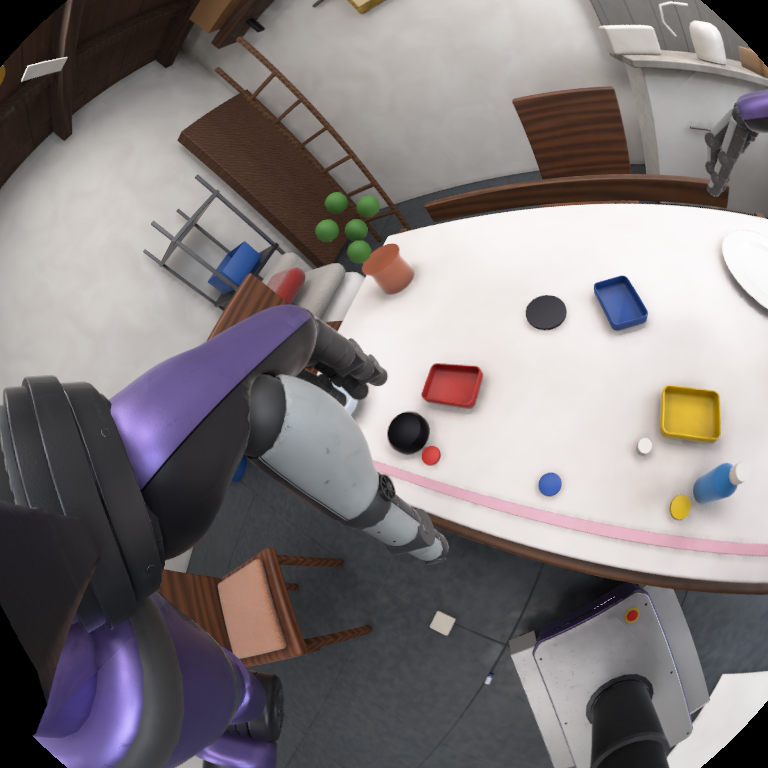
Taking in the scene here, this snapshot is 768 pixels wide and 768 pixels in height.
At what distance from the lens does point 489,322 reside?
59.7 centimetres

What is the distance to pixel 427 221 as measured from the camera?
234.0cm

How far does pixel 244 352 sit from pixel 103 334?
2515mm

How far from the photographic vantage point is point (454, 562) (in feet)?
3.46

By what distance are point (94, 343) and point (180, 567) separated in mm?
2153

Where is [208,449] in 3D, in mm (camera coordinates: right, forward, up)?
(-58, 86, -22)

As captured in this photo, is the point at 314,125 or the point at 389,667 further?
the point at 314,125

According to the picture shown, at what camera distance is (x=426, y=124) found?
6.121 feet

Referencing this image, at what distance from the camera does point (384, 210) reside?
2.95 meters

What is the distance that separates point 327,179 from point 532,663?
310.8 centimetres

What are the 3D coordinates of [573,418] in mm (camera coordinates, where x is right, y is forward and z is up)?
(306, 416, -56)

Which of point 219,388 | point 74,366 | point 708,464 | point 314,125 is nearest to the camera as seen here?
point 219,388

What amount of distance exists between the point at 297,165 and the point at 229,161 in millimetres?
727

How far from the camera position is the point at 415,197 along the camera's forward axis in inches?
106.87

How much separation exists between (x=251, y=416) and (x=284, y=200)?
114.19 inches

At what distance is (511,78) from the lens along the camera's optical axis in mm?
1202

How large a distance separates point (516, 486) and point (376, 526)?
0.34 meters

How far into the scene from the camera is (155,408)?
76mm

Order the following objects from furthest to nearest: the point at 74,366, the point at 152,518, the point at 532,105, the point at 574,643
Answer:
the point at 74,366 → the point at 532,105 → the point at 574,643 → the point at 152,518

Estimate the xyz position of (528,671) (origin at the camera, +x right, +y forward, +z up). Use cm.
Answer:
(46.3, 56.1, -92.1)

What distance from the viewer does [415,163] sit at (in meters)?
2.31

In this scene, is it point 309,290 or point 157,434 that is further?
point 309,290
